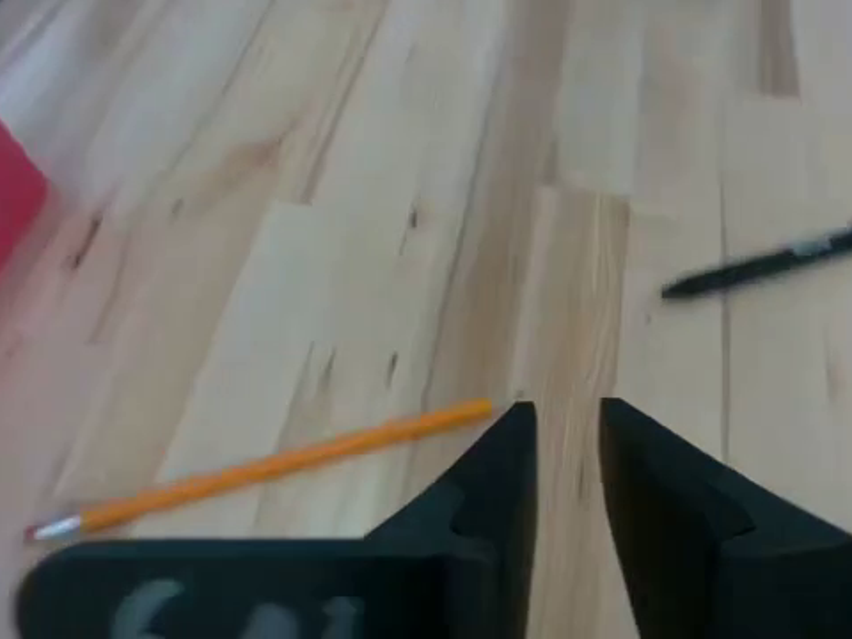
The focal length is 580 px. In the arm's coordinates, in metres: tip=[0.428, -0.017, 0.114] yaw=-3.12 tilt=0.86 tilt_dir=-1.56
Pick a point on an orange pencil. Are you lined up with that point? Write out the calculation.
Orange pencil: pixel (199, 487)
Where the gripper would land if it went straight down: (540, 531)
Error right in the image ≈ -0.131 m
Error up in the image ≈ 0.016 m
Image right, in the arm's axes = (cos(yaw), sin(yaw)) = (cos(-3.12), sin(-3.12)) = (-1.000, -0.022)
Image up, in the arm's axes = (-sin(yaw), cos(yaw)) = (0.022, -1.000)
Move = error right × image right + error up × image up = -0.131 × (-1.000, -0.022) + 0.016 × (0.022, -1.000) = (0.131, -0.013) m
Goal = tip + move = (0.428, -0.017) + (0.131, -0.013) = (0.559, -0.030) m
Length of the move = √(0.131² + (-0.013)²) = 0.132 m
Lined up (within 0.02 m)? 0.132 ≥ 0.02, so no
